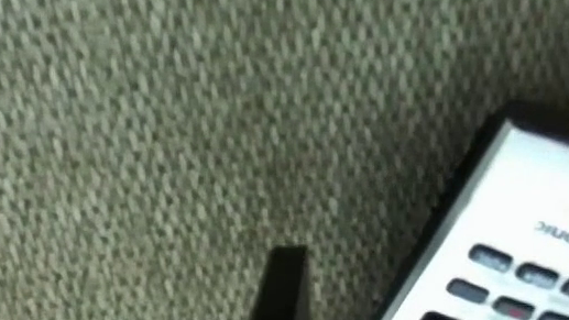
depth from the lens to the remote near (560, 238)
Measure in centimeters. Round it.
15

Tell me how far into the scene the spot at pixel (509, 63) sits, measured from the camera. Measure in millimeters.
155

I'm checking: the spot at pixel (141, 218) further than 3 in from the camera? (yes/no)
Yes

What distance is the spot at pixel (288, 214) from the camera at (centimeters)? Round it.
17

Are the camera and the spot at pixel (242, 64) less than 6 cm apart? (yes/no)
No

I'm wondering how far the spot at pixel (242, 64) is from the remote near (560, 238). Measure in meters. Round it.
0.07

